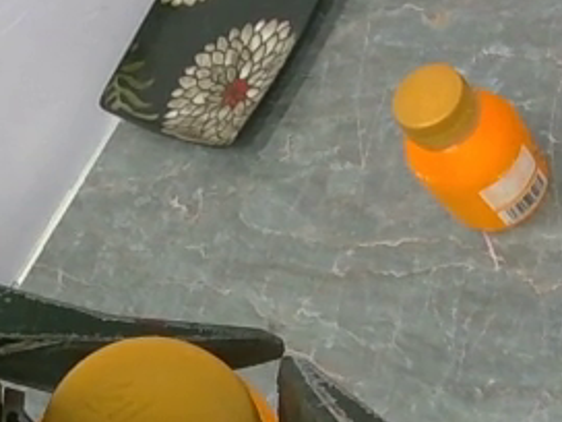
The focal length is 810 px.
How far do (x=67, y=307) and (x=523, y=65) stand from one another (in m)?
0.44

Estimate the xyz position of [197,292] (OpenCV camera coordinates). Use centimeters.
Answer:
(-6.6, 6.4, 62.9)

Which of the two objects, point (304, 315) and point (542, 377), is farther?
point (304, 315)

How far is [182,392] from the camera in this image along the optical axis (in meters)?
0.14

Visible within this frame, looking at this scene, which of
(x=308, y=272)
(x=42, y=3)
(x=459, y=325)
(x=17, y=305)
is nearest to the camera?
(x=17, y=305)

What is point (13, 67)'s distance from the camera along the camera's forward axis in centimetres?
74.4

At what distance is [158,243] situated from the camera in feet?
2.21

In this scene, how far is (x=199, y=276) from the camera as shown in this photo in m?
0.64

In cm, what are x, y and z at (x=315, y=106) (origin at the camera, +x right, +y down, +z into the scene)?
(2.4, -8.0, 64.2)

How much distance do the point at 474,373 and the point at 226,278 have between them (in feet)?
0.67

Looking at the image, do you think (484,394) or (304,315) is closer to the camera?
(484,394)

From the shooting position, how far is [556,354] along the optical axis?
0.47m

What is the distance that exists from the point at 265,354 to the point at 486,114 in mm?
287

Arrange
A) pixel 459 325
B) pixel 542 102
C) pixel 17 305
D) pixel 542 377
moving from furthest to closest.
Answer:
pixel 542 102, pixel 459 325, pixel 542 377, pixel 17 305

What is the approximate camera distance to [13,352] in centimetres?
18.5

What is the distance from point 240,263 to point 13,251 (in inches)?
12.29

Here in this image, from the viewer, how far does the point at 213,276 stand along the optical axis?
0.63 m

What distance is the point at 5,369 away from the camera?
0.625 ft

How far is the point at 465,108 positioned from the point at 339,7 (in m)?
0.26

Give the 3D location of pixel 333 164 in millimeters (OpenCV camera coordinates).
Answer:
(37, -33, 611)

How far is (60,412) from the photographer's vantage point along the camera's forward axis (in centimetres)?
13.7

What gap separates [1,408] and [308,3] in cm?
52.4

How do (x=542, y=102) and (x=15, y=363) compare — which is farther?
(x=542, y=102)
